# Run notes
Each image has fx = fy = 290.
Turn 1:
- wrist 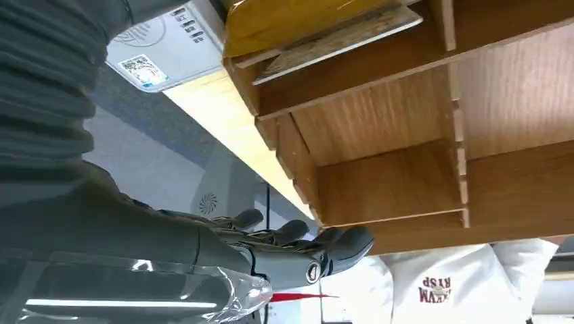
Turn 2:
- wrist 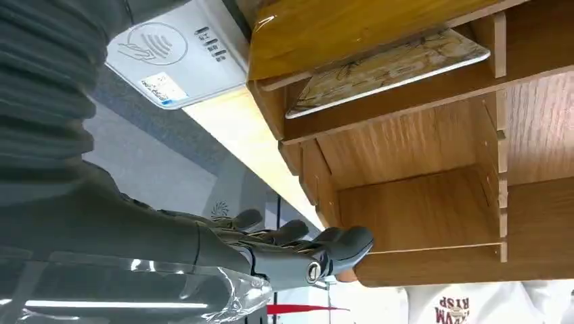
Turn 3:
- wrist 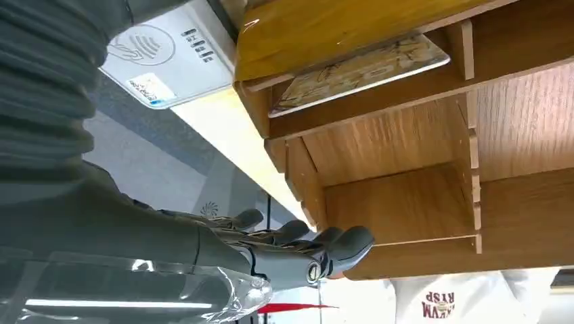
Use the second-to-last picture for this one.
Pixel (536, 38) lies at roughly 119 millimetres from the camera.
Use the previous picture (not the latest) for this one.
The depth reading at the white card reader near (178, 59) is 176 millimetres.
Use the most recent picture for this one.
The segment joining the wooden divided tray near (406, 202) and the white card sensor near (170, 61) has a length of 187 millimetres.
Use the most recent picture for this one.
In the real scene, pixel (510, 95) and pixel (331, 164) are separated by 121 millimetres, point to point.
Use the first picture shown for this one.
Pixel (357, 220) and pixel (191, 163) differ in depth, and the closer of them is pixel (357, 220).
